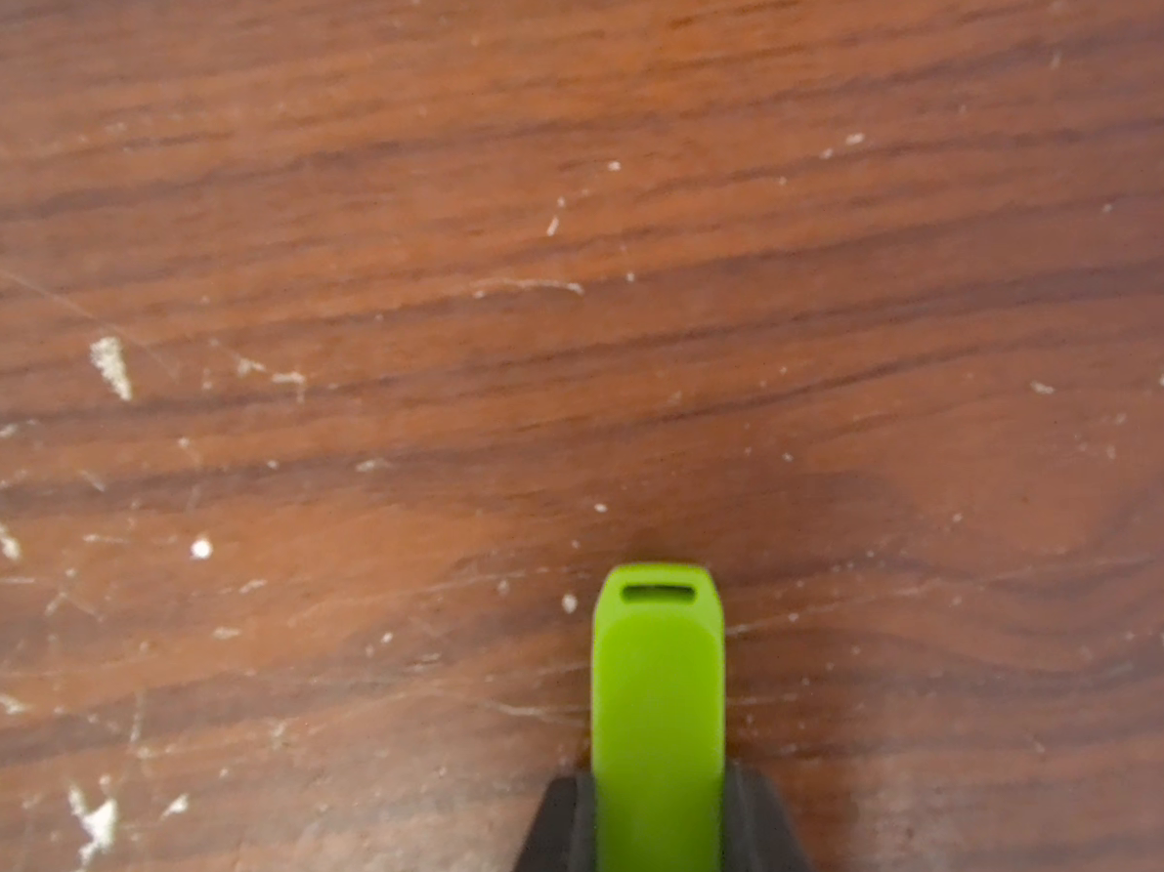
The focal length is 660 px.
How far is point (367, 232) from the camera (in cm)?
10.6
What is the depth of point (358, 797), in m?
0.104
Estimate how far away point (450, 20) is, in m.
0.106
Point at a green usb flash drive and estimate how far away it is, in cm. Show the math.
Location: (655, 612)
Endpoints: (595, 789), (721, 789)
Span in the image = 721 − 595 = 126 px
Physical span ≈ 1.7 cm
Distance = focal length × physical span / span in the image = 660 × 1.7 / 126 = 8.9 cm
